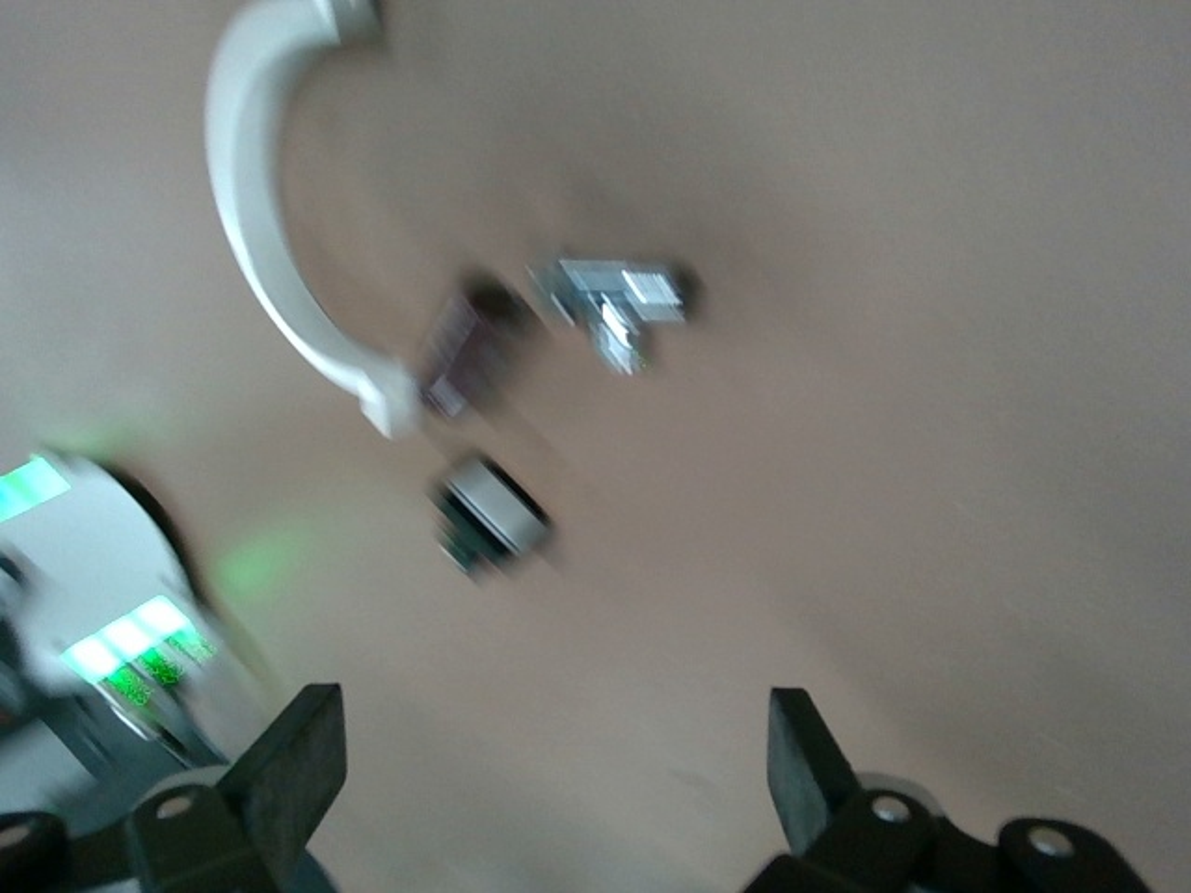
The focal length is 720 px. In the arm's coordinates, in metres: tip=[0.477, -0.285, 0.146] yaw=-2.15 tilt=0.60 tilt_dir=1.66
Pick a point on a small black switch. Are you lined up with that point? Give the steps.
Small black switch: pixel (488, 514)
Going straight down, the gripper lands at: (755, 460)
Gap right in the image ≈ -0.118 m
Gap up in the image ≈ -0.043 m
Image right, in the arm's axes = (cos(yaw), sin(yaw)) = (cos(-2.15), sin(-2.15)) = (-0.547, -0.837)
Image up, in the arm's axes = (-sin(yaw), cos(yaw)) = (0.837, -0.547)
Move = gap right · image right + gap up · image up = -0.118 · (-0.547, -0.837) + (-0.043) · (0.837, -0.547) = (0.029, 0.122) m
Goal = tip + move = (0.477, -0.285) + (0.029, 0.122) = (0.506, -0.163) m
Distance to move = √(0.029² + 0.122²) = 0.125 m
Lined up (within 0.02 m)? 0.125 ≥ 0.02, so no
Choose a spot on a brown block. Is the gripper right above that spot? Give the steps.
Brown block: pixel (456, 345)
Going straight down, the gripper lands at: (755, 460)
Gap right in the image ≈ -0.126 m
Gap up in the image ≈ 0.039 m
Image right, in the arm's axes = (cos(yaw), sin(yaw)) = (cos(-2.15), sin(-2.15)) = (-0.547, -0.837)
Image up, in the arm's axes = (-sin(yaw), cos(yaw)) = (0.837, -0.547)
Move = gap right · image right + gap up · image up = -0.126 · (-0.547, -0.837) + 0.039 · (0.837, -0.547) = (0.102, 0.084) m
Goal = tip + move = (0.477, -0.285) + (0.102, 0.084) = (0.579, -0.201) m
Distance to move = √(0.102² + 0.084²) = 0.132 m
Lined up (within 0.02 m)? 0.132 ≥ 0.02, so no
